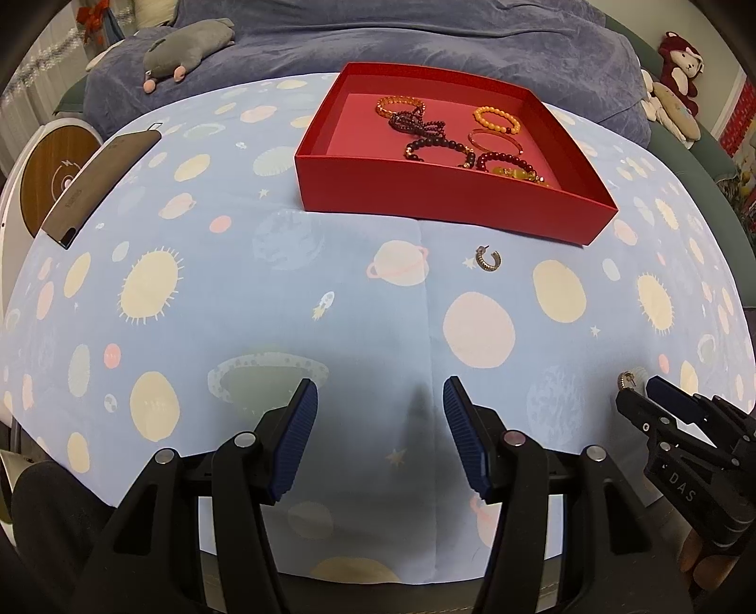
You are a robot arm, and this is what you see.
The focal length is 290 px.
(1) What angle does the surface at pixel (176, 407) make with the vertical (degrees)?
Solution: 90 deg
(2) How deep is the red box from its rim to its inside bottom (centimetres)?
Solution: 5.0 centimetres
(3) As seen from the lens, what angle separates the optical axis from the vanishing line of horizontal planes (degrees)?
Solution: 64 deg
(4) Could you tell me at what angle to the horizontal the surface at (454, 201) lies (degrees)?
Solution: 89 deg
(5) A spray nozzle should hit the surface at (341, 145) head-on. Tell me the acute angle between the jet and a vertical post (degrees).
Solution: 2 deg
